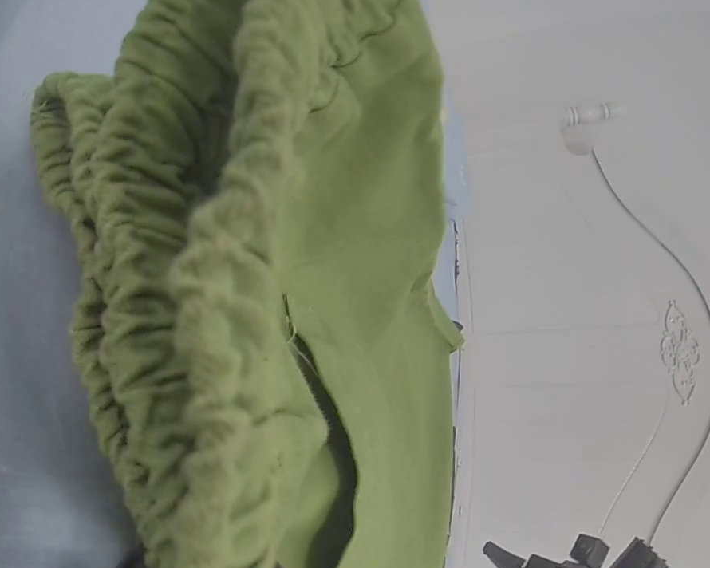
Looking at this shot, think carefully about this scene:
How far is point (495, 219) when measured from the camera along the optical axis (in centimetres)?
119.3

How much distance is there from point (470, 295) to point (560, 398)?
337 mm

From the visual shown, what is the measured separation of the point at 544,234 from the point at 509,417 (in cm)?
47.6

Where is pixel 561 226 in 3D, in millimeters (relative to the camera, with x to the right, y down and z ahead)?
(552, -154, 1124)

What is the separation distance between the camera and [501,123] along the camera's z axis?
130.9cm

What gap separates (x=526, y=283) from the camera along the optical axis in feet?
3.604

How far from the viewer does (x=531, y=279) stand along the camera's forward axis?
3.602ft

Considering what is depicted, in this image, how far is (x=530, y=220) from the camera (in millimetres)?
1159

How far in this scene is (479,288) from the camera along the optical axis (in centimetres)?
113.2

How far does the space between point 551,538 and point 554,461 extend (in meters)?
0.170

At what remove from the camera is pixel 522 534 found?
2.826 feet

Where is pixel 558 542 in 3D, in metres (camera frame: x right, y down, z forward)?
(0.494, 0.540, 0.832)

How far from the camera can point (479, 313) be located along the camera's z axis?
1105 mm

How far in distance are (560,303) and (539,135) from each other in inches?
20.44

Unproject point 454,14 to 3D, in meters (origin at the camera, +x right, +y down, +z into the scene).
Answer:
(0.425, -0.979, 1.468)

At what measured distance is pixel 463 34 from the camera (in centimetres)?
155.3
